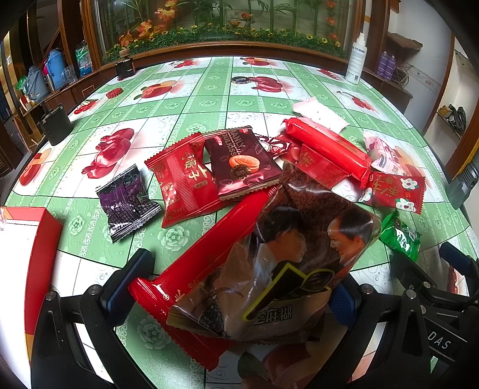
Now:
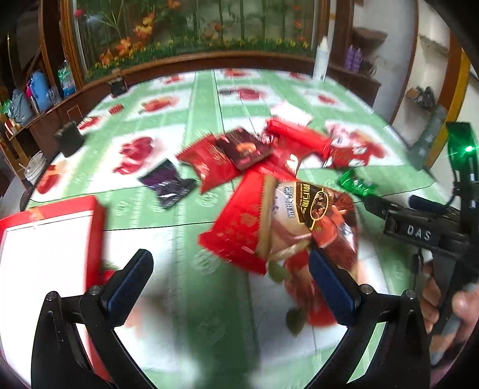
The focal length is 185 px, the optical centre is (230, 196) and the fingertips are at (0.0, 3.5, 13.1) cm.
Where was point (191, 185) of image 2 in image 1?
[151, 213]
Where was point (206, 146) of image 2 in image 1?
[183, 156]
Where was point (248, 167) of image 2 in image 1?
[241, 196]
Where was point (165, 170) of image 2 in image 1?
[123, 185]
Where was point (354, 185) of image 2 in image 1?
[396, 238]
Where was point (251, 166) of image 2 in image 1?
[245, 195]
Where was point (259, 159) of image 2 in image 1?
[261, 187]
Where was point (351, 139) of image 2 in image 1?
[395, 162]
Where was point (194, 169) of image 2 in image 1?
[160, 188]
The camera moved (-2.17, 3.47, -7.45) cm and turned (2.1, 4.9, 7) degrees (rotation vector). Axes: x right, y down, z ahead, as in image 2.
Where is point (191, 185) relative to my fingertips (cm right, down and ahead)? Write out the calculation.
Match in image 1: (151, 213)
Lens distortion: small
Without the rotation = (151, 213) rotated by (-2.1, -4.9, -7) degrees = (134, 232)
Disparity in x = 134 - 191 = -57 px
Pixels from centre = 134 - 230 = -96 px
Depth = (focal length * move right - pixels from centre * move ahead) / disparity = (185 * (-2.17) - (-96) * (-7.45)) / (-57) = (-401.45 - 715.2) / (-57) = -1116.65 / (-57) = 19.6 cm
Right of the camera = (x - centre x) * depth / focal length = (191 - 230) * 19.6 / 185 = -4.1 cm
Down from the camera = (y - centre y) * depth / focal length = (185 - 196) * 19.6 / 185 = -1.2 cm
Offset = (right, down, depth) - fingertips = (-4.1, -1.2, 19.6) - (0.0, 3.5, 13.1) = (-4.1, -4.7, 6.5) cm
Between the fingers? no
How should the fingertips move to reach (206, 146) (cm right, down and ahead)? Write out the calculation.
Match in image 1: (183, 156)
Lens distortion: small
Without the rotation = (183, 156) rotated by (-2.1, -4.9, -7) degrees = (162, 169)
Disparity in x = 162 - 206 = -44 px
Pixels from centre = 162 - 230 = -68 px
Depth = (focal length * move right - pixels from centre * move ahead) / disparity = (185 * (-2.17) - (-68) * (-7.45)) / (-44) = (-401.45 - 506.6) / (-44) = -908.05 / (-44) = 20.6 cm
Right of the camera: about -2.8 cm
Down from the camera: about -5.7 cm
Offset = (right, down, depth) - fingertips = (-2.8, -5.7, 20.6) - (0.0, 3.5, 13.1) = (-2.8, -9.2, 7.5) cm
Between the fingers? no
